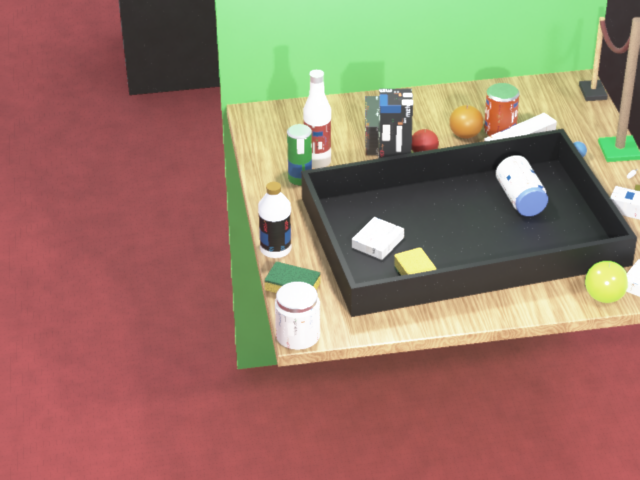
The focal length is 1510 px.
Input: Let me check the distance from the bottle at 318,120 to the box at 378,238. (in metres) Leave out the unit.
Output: 0.33
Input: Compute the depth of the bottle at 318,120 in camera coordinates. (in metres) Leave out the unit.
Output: 3.28
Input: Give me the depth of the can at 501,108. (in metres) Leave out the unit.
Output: 3.39
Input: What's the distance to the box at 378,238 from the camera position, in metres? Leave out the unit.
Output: 3.13
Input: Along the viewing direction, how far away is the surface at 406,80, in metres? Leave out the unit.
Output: 3.61
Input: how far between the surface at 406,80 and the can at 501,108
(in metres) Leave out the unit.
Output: 0.31
